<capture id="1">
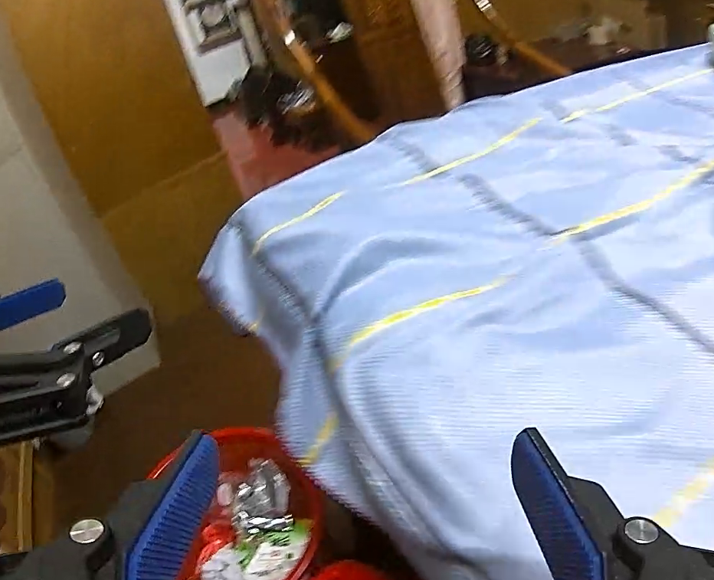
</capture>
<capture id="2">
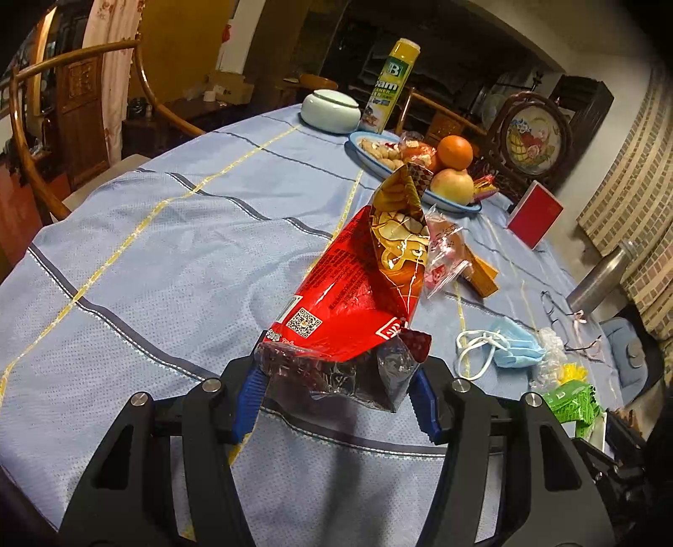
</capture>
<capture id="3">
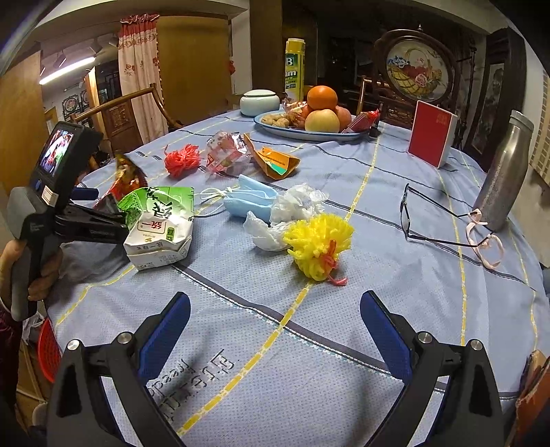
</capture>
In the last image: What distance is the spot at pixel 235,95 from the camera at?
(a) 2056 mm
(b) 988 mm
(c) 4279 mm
(a) 2056 mm

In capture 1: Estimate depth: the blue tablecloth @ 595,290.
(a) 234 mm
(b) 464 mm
(a) 234 mm

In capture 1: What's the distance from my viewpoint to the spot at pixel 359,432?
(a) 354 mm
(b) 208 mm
(b) 208 mm

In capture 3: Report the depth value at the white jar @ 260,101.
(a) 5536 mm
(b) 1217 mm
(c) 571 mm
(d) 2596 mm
(c) 571 mm

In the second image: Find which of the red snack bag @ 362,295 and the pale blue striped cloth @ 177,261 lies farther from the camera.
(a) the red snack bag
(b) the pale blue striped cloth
(b) the pale blue striped cloth

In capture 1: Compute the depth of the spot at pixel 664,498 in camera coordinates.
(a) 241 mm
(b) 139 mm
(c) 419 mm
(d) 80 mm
(b) 139 mm

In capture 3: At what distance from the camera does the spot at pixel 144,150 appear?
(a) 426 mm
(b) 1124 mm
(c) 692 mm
(a) 426 mm

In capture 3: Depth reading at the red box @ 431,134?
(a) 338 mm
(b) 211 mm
(a) 338 mm

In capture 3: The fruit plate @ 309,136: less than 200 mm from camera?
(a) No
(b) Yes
(a) No

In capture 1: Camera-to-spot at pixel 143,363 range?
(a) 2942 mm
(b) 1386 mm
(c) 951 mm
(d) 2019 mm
(b) 1386 mm

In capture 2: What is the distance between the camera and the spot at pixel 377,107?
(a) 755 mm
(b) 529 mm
(b) 529 mm

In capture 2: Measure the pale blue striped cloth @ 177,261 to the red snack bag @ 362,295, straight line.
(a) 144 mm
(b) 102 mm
(a) 144 mm

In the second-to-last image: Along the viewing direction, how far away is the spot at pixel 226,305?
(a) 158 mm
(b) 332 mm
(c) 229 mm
(a) 158 mm

